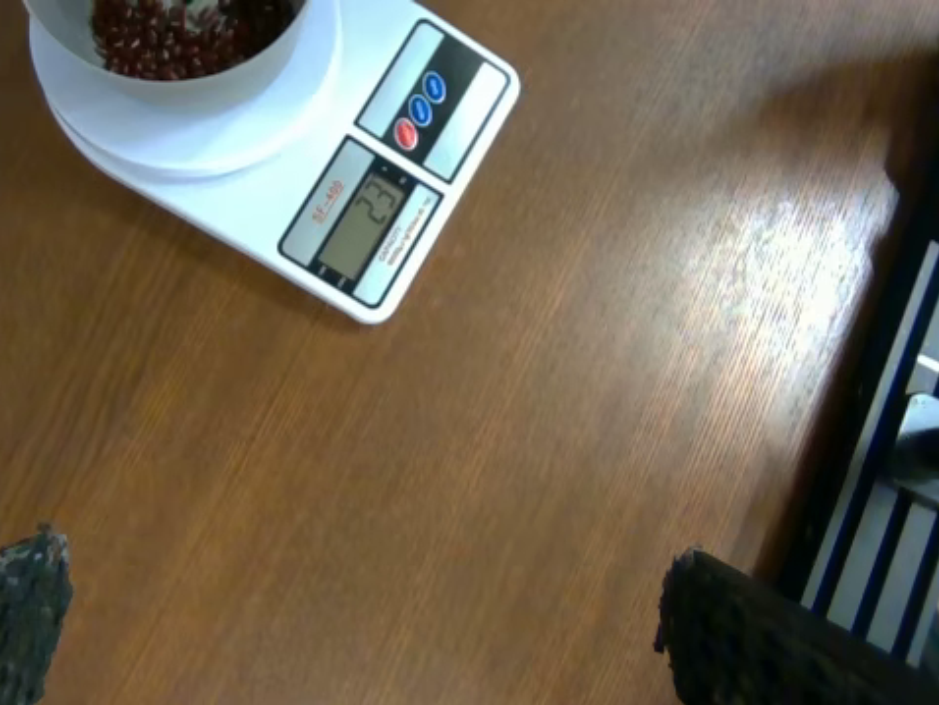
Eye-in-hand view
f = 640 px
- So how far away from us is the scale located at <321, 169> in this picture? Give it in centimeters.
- It's 30.3 centimeters away.
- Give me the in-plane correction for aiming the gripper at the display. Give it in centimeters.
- Just 0.1 centimeters right and 0.4 centimeters up.
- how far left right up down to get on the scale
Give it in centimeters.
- Translate 2.6 centimeters left and 1.8 centimeters up.
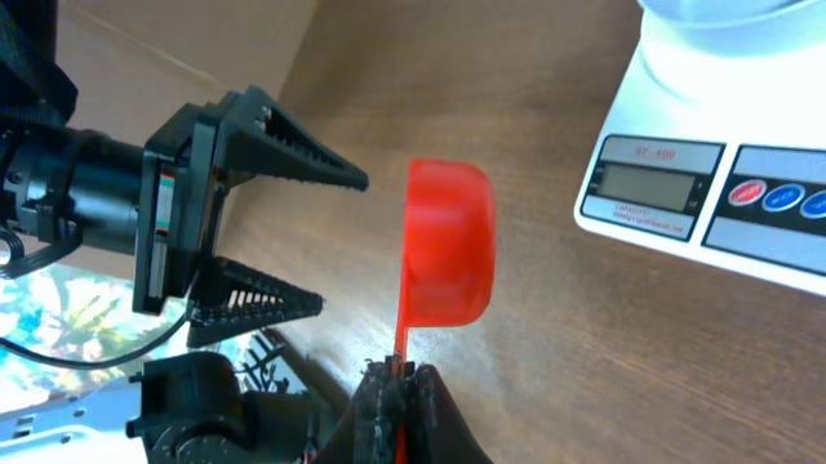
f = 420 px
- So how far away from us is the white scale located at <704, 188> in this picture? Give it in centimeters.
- It's 22.4 centimeters away.
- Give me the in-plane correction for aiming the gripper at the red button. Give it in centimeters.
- Just 17.1 centimeters right and 0.3 centimeters up.
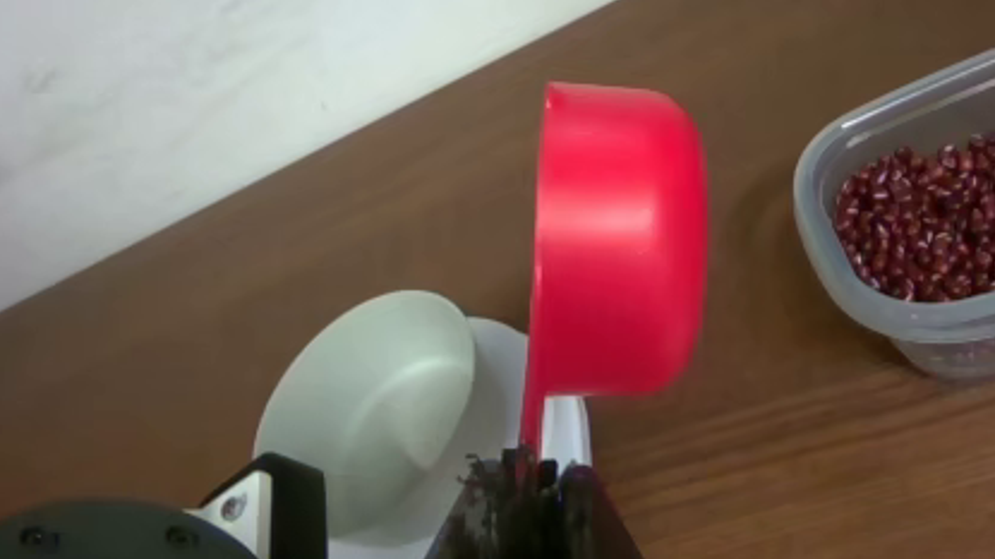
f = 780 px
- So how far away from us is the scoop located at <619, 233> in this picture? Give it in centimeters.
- It's 9.6 centimeters away.
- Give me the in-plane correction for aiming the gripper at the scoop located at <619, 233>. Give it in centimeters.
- Just 0.9 centimeters right and 2.9 centimeters up.
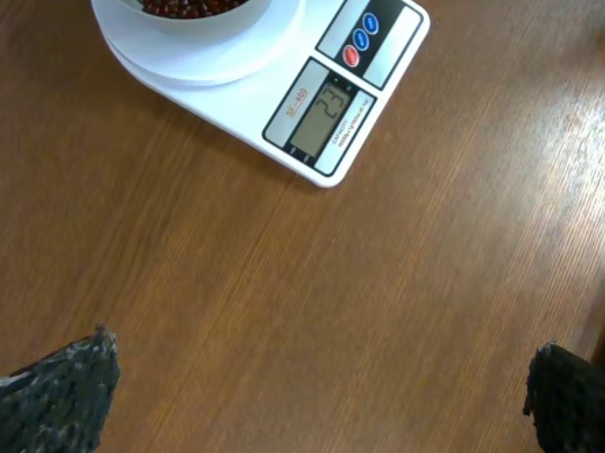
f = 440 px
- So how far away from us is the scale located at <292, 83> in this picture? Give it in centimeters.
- It's 30.3 centimeters away.
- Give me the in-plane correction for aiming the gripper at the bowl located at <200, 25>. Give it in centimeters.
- Just 7.2 centimeters left and 5.6 centimeters up.
